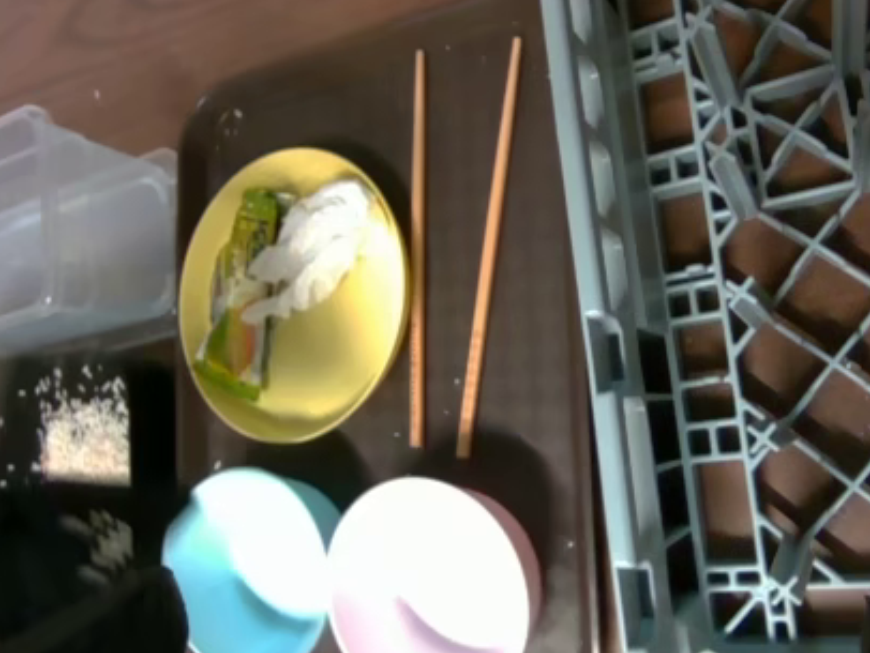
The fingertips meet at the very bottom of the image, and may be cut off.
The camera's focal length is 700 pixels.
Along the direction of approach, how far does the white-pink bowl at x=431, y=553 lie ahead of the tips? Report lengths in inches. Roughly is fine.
9
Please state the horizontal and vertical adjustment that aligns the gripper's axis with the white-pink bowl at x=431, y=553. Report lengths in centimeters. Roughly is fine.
left: 5, down: 19
